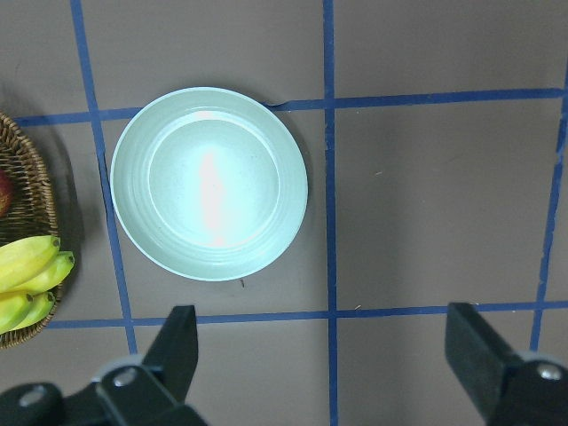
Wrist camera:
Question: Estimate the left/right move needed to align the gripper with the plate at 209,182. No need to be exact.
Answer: 0.10 meters left, roughly.

